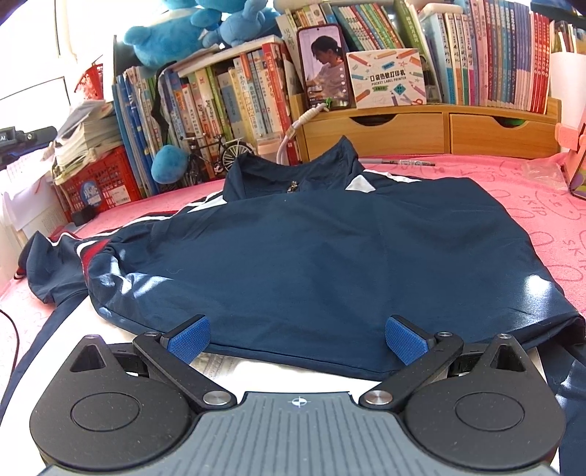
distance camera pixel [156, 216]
About 15.2 inches
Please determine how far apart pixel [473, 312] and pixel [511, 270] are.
About 1.9 inches
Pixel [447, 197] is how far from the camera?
About 9.4 inches
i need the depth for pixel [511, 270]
About 5.5 inches
